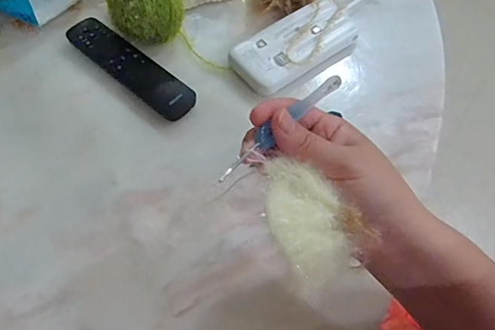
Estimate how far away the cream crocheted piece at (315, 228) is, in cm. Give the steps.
Edges: (269, 158), (327, 284)
True size across the line of sight ≈ 7.9 cm
Apparent size = √((327 − 269)² + (284 − 158)²) = 139 px
Focal length ≈ 450 px
Distance from the camera = focal length × true size ÷ apparent size = 450 × 7.9 ÷ 139 = 25.6 cm
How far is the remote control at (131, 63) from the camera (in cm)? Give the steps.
Edges: (73, 25), (188, 112)
True size across the line of sight ≈ 15.1 cm
Apparent size = √((188 − 73)² + (112 − 25)²) = 144 px
Distance from the camera = focal length × true size ÷ apparent size = 450 × 15.1 ÷ 144 = 47.2 cm
